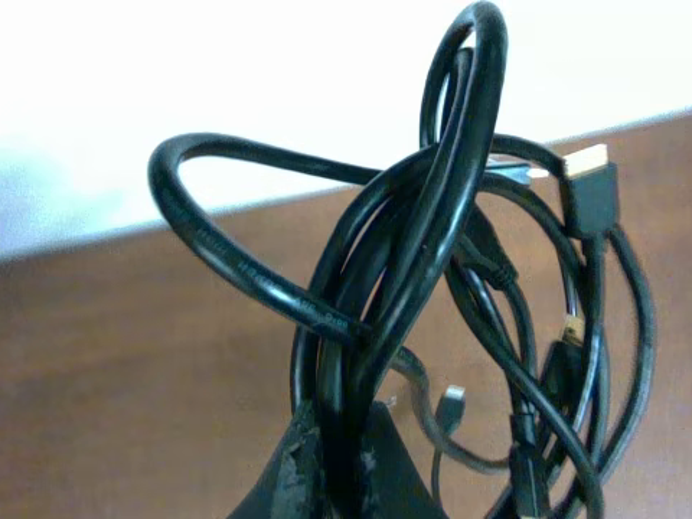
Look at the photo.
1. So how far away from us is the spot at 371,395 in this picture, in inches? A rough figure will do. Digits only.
3
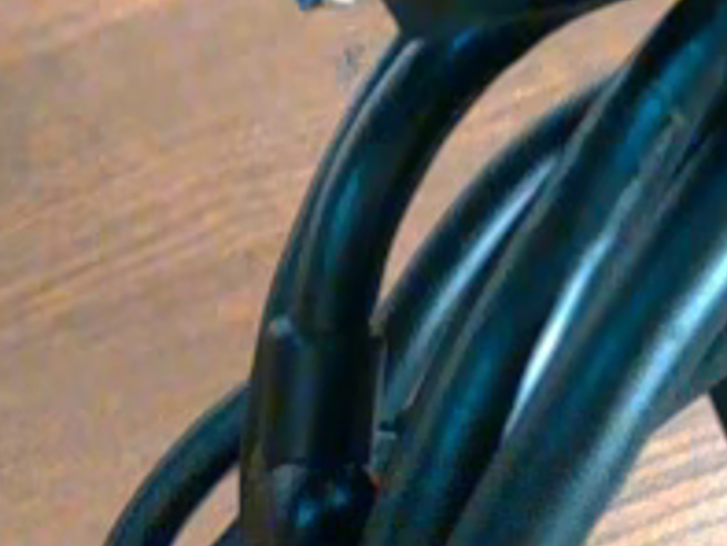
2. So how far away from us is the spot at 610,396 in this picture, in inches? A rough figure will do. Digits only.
3
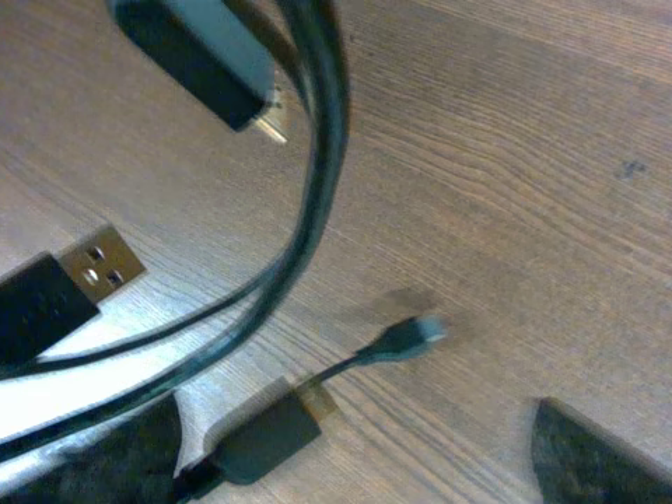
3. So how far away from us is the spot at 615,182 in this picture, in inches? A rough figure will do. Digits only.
10
